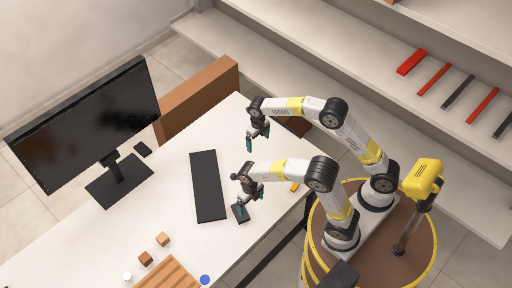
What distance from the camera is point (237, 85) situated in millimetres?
3126

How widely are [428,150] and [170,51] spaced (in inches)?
99.23

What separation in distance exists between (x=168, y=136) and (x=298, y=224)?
1.025m

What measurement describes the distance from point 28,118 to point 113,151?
5.922ft

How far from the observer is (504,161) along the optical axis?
6.322 feet

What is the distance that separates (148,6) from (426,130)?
2585 mm

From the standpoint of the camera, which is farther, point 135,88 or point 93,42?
point 93,42

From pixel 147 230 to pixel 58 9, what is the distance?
6.635 ft

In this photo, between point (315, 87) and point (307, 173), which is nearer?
point (307, 173)

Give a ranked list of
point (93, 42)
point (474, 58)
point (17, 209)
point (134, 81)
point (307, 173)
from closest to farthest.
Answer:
point (307, 173)
point (134, 81)
point (474, 58)
point (17, 209)
point (93, 42)

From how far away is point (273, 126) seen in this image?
2576 millimetres

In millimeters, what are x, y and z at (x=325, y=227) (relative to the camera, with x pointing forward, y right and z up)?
(1779, 282, -339)

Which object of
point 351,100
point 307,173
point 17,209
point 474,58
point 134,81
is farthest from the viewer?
point 17,209

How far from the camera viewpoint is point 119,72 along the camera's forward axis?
1.895m

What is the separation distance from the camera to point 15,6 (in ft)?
9.910

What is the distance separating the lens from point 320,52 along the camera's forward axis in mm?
2373

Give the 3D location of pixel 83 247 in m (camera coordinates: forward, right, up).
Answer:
(2.137, -0.842, -0.505)

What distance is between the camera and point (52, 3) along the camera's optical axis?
320.5cm

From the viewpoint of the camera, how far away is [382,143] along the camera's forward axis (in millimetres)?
2680

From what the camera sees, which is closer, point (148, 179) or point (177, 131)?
point (148, 179)

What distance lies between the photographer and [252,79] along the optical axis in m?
3.034

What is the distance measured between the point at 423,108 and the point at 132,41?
2771 mm

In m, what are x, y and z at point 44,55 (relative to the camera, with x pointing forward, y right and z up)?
(3.391, -1.638, 0.685)
